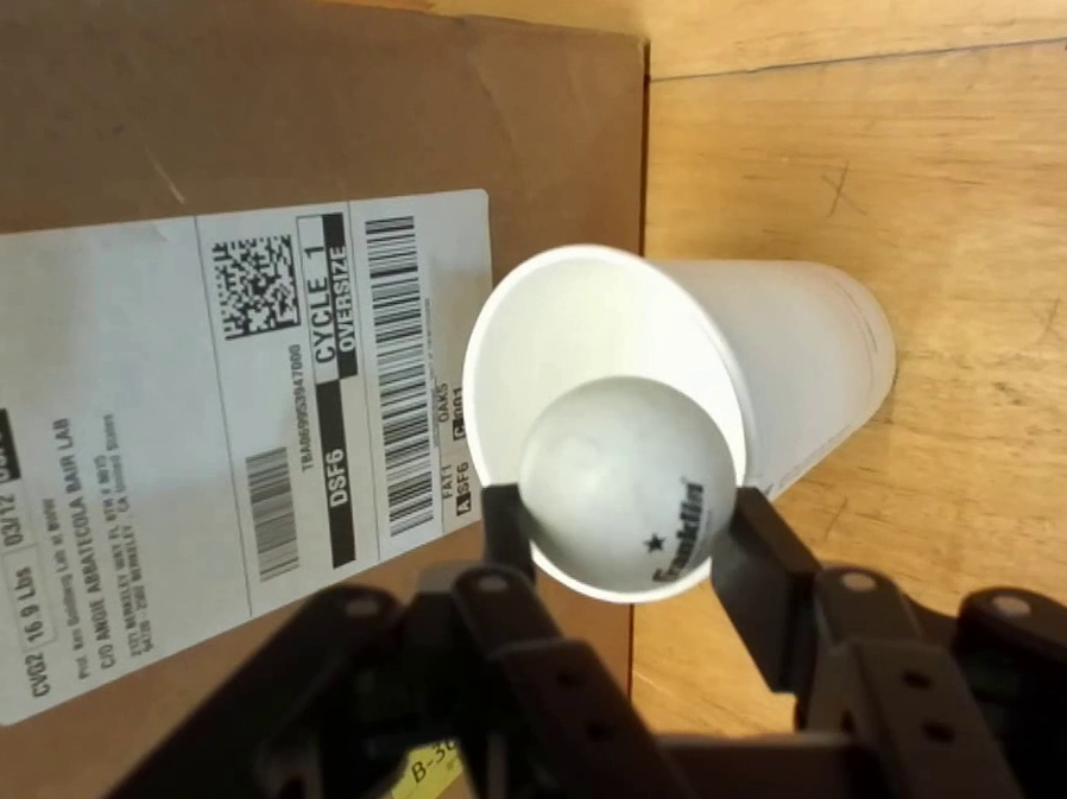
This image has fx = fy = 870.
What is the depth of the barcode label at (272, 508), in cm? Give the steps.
Physical span ≈ 3.3 cm
Edges: (266, 451), (279, 573)
Apparent span = √((279 − 266)² + (573 − 451)²) = 123 px
Distance from the camera = focal length × physical span ÷ apparent span = 870 × 3.3 ÷ 123 = 23.3 cm
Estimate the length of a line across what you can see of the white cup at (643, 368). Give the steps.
Physical span ≈ 12.6 cm
Edges: (465, 362), (893, 378)
Apparent span = √((893 − 465)² + (378 − 362)²) = 428 px
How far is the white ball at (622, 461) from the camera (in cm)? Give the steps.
Physical span ≈ 4.2 cm
Edges: (604, 379), (654, 597)
Apparent span = √((654 − 604)² + (597 − 379)²) = 224 px
Distance from the camera = focal length × physical span ÷ apparent span = 870 × 4.2 ÷ 224 = 16.3 cm
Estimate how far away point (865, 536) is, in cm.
28.0
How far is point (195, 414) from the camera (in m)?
0.202
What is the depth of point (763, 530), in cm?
14.6
